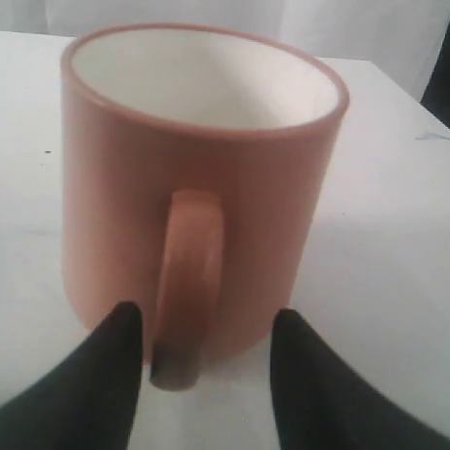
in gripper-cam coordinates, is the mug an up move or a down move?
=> up
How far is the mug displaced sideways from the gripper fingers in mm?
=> left: 1
